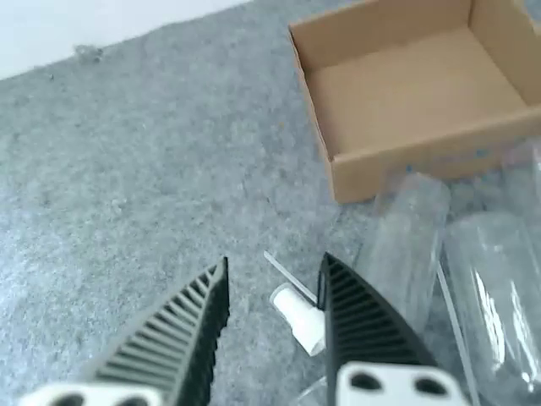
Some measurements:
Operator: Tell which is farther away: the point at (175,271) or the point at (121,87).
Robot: the point at (121,87)
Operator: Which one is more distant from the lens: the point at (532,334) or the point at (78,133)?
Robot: the point at (78,133)
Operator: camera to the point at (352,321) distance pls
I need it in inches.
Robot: approximately 3.7 inches
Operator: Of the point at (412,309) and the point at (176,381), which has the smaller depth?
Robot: the point at (176,381)
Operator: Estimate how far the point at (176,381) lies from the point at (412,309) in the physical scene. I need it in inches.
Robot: approximately 6.8 inches
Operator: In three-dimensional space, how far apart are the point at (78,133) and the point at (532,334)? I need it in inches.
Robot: approximately 16.2 inches
